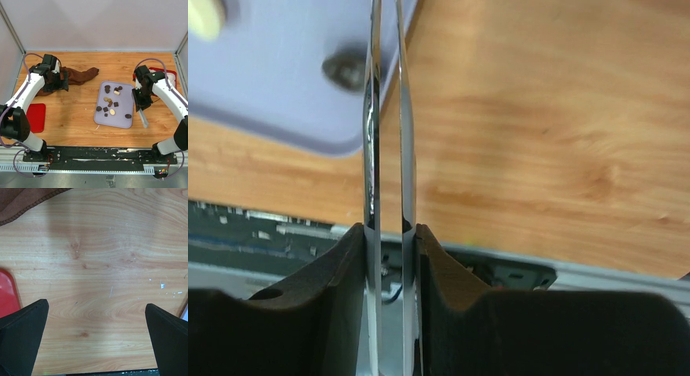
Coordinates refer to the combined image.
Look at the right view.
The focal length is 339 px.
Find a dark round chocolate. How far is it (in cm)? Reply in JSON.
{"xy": [346, 69], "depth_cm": 20.7}
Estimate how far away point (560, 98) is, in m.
0.230
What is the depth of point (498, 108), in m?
0.240
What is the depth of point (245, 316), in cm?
3.5
